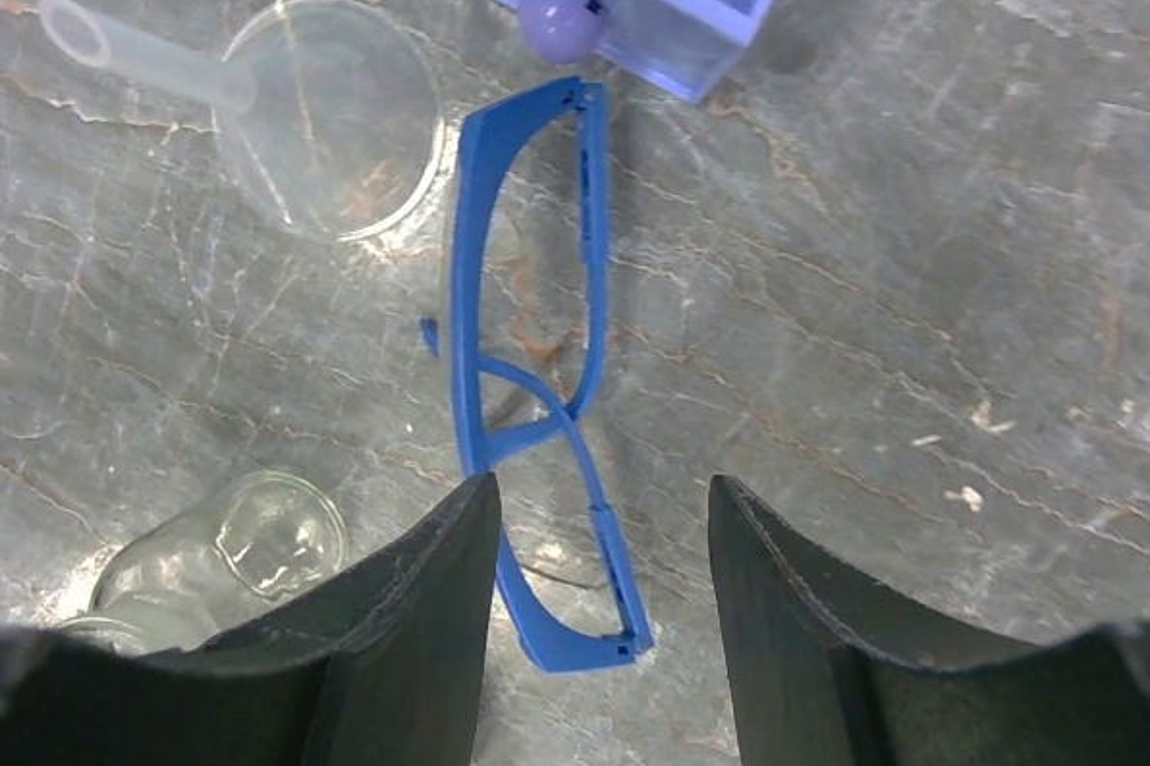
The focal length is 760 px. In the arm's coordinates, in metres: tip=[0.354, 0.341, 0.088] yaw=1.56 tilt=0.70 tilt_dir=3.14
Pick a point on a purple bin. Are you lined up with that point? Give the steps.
Purple bin: at (676, 26)
Going straight down, the gripper lands at: (607, 420)
Offset right in the image: about 0.013 m
Offset up in the image: about 0.088 m
Image right, in the arm's axes = (cos(yaw), sin(yaw)) = (cos(1.56), sin(1.56)) = (0.011, 1.000)
Image up, in the arm's axes = (-sin(yaw), cos(yaw)) = (-1.000, 0.011)
Move = offset right * image right + offset up * image up = 0.013 * (0.011, 1.000) + 0.088 * (-1.000, 0.011) = (-0.088, 0.014) m
Target = tip + move = (0.354, 0.341) + (-0.088, 0.014) = (0.266, 0.355) m
Length of the move = sqrt((-0.088)^2 + 0.014^2) = 0.089 m
Lined up (within 0.02 m)? 0.089 >= 0.02, so no
